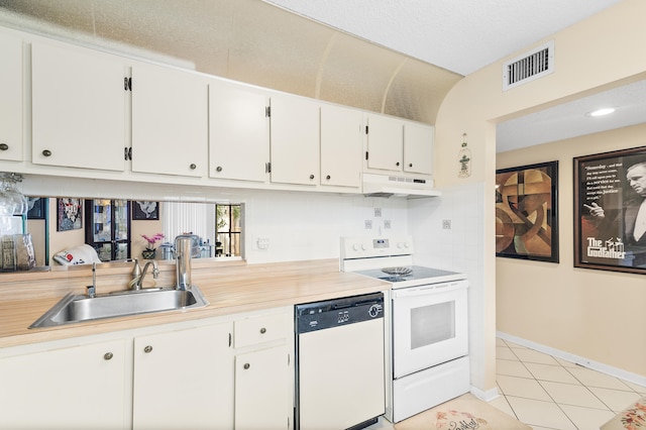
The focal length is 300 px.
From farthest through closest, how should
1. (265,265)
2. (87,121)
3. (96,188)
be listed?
(265,265) → (96,188) → (87,121)

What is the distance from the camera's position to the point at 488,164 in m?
2.40

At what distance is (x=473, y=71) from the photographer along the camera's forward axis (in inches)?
96.8

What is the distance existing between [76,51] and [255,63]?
96cm

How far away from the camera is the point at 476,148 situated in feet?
8.05

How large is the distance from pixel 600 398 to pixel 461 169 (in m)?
2.11

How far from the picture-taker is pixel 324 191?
2309 millimetres

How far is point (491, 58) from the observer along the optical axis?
225cm

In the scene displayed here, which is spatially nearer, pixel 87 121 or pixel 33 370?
pixel 33 370

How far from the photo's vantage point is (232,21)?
1.79 metres

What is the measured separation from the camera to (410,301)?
2150 millimetres

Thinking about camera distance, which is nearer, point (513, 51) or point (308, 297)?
point (308, 297)

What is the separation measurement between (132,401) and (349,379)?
1173mm

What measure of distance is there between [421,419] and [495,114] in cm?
228

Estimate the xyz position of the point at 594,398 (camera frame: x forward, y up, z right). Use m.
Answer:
(2.40, -1.45, 2.15)

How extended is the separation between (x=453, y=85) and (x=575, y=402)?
8.94ft

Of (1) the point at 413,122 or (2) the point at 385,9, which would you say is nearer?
(2) the point at 385,9

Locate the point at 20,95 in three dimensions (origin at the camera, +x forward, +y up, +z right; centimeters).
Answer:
(145, 57, -145)

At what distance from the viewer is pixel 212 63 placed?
1.93m

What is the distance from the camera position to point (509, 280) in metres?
3.61

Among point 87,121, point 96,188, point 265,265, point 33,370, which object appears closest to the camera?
point 33,370

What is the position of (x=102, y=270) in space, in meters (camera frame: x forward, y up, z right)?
(1.82, -0.33, -1.33)

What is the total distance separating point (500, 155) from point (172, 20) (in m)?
3.67
